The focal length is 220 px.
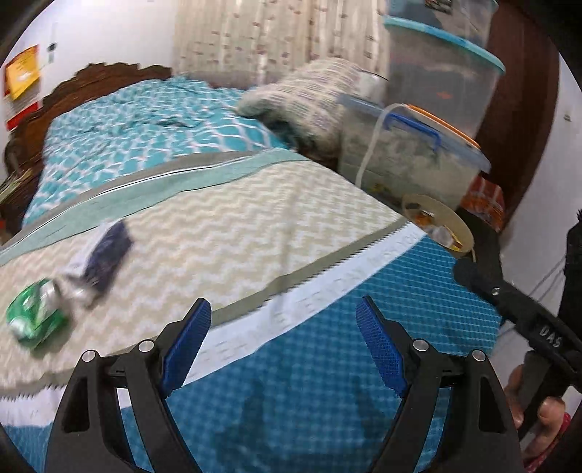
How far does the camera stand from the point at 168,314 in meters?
0.21

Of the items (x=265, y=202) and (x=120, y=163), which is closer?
(x=265, y=202)

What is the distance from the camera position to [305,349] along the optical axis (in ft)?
0.67

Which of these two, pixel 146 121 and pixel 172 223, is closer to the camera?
pixel 172 223

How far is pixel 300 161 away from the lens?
1.740 ft

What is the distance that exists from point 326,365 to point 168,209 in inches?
13.67

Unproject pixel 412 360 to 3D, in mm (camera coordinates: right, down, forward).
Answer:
(47, 43, 65)

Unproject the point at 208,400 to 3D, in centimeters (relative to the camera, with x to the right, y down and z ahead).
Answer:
(-6.8, 13.8, 15.4)

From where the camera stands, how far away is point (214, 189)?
0.42 metres

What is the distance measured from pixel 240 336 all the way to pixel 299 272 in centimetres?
11.0

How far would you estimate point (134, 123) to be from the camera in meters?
0.88

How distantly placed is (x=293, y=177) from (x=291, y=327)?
33.0 centimetres

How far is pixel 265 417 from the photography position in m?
0.15

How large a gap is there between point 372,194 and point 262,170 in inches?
14.14

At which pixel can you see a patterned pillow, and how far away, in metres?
(309, 98), 0.590 metres

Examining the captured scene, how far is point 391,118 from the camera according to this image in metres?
0.44

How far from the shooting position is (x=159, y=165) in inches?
17.69

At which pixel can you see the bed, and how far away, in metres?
(364, 364), 0.194 metres

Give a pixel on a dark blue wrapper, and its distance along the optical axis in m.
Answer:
[107,253], 0.219 m

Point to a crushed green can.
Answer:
(35, 315)

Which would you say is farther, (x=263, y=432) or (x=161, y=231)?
(x=161, y=231)
